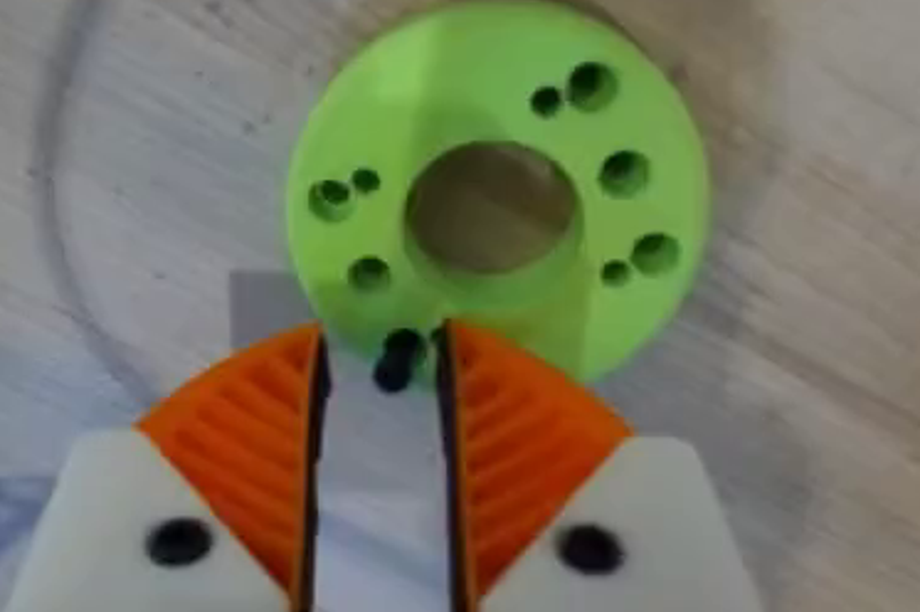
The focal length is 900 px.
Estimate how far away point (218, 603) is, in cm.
12.9
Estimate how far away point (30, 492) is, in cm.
26.2
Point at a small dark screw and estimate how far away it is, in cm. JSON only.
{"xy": [395, 359], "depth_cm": 19.8}
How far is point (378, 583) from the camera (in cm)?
26.3
